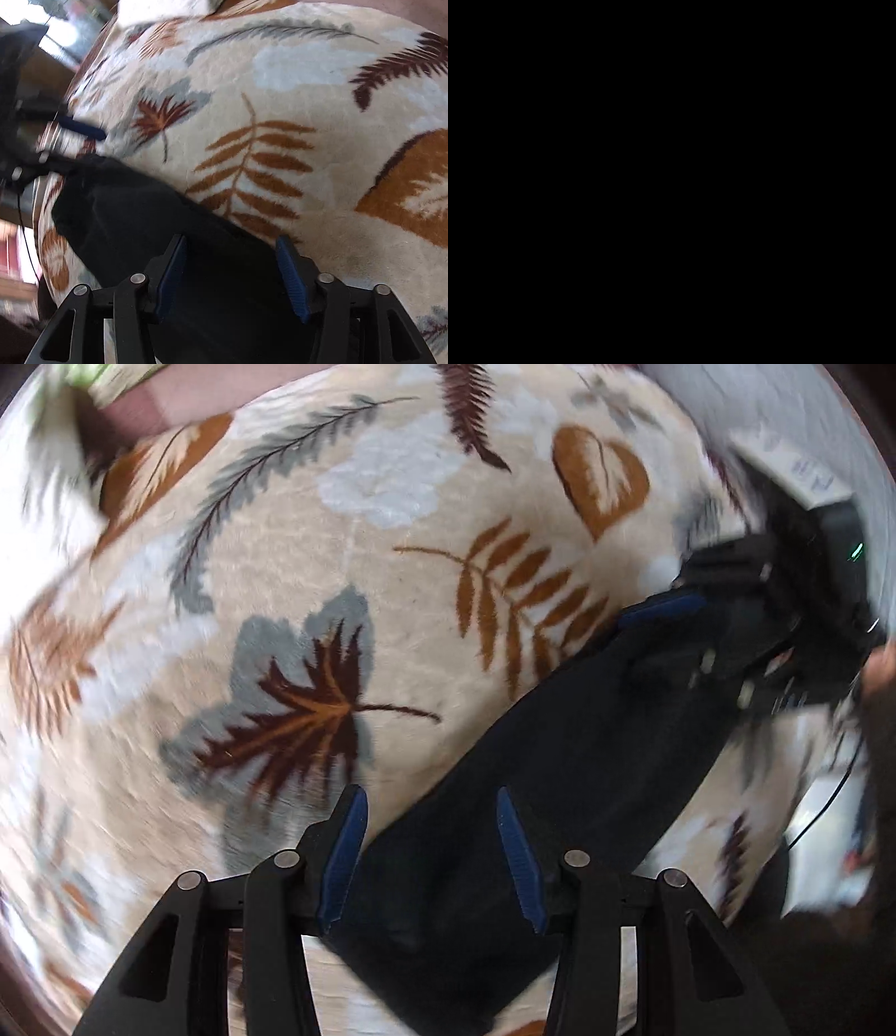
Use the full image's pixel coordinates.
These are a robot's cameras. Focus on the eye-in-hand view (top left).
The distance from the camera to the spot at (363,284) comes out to ten centimetres.
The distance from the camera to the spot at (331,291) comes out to six centimetres.
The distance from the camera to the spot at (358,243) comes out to eleven centimetres.
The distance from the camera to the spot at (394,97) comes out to thirteen centimetres.
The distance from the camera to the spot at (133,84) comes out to thirty centimetres.
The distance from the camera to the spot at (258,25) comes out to twenty-three centimetres.
